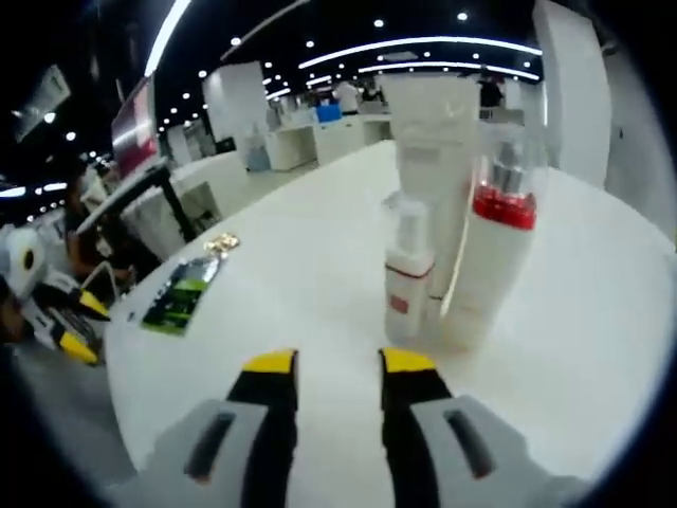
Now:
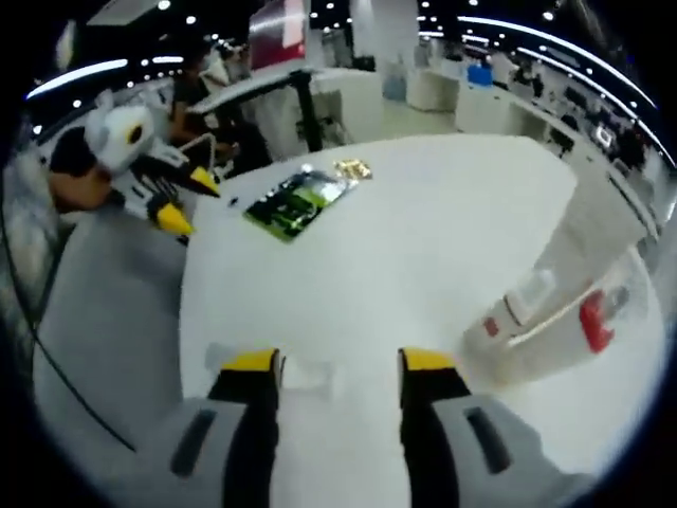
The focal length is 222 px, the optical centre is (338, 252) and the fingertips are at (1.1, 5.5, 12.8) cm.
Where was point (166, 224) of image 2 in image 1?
[70, 353]
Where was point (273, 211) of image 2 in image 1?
[163, 311]
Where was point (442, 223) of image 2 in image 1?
[316, 249]
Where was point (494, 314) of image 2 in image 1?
[391, 288]
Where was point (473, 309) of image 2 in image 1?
[370, 298]
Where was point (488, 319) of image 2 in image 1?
[390, 297]
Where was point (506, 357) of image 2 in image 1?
[446, 325]
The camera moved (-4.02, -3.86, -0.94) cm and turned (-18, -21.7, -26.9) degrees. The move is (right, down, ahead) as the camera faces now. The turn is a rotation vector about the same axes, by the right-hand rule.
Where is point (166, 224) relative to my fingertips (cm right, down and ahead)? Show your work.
Match in image 1: (70, 353)
Lens distortion: too large to triangulate
Depth by eye ≈ 18.1 cm
Right of the camera ≈ -18.2 cm
Down from the camera ≈ -2.9 cm
Offset = (right, down, depth) - fingertips = (-18.2, -2.9, 18.1) - (1.1, 5.5, 12.8) = (-19.3, -8.4, 5.3) cm
Would closing now pinch that exact spot? no
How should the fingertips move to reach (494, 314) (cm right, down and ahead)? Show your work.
Match in image 1: (391, 288)
Lens distortion: too large to triangulate
Depth by eye ≈ 13.5 cm
Right of the camera ≈ 12.0 cm
Down from the camera ≈ 4.8 cm
Offset = (right, down, depth) - fingertips = (12.0, 4.8, 13.5) - (1.1, 5.5, 12.8) = (10.9, -0.7, 0.7) cm
Would closing now pinch that exact spot? no
